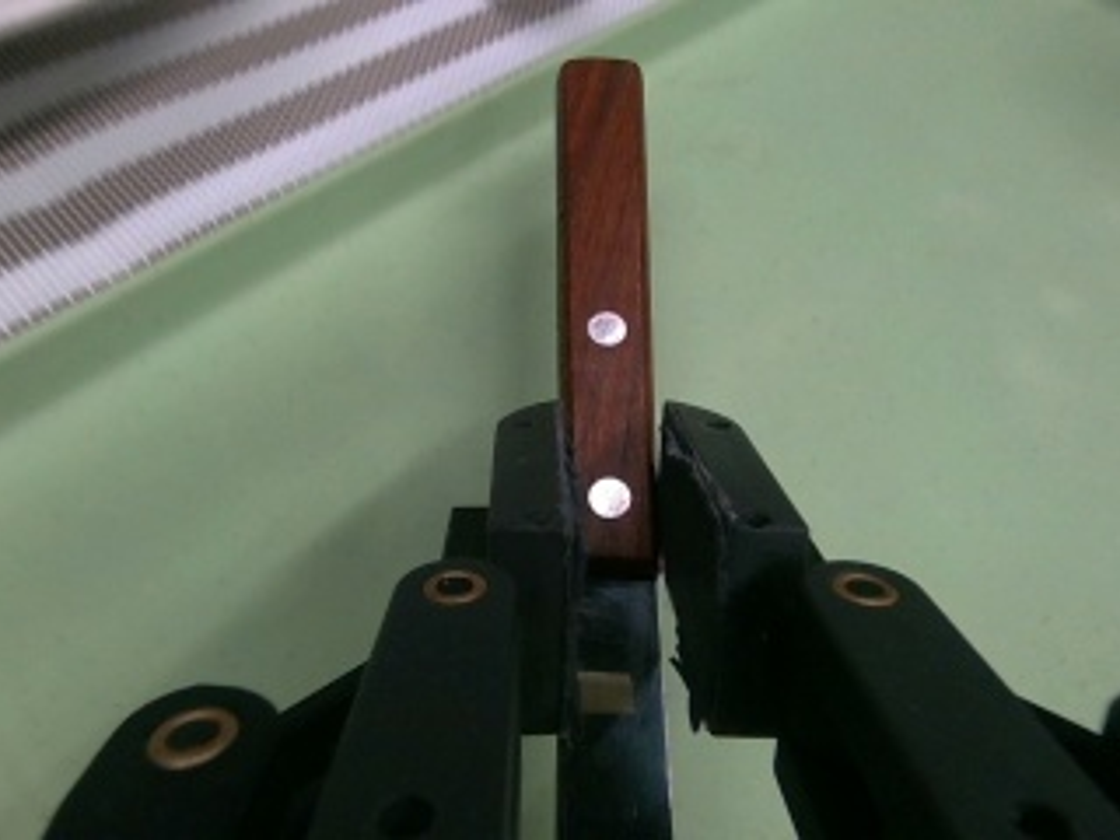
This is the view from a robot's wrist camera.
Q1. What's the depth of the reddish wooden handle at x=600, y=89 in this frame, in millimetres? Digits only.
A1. 127

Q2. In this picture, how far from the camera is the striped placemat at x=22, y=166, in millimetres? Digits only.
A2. 150

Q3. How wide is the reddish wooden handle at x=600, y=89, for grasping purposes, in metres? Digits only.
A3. 0.012

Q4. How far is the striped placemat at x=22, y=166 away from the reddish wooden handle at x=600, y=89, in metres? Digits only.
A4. 0.116

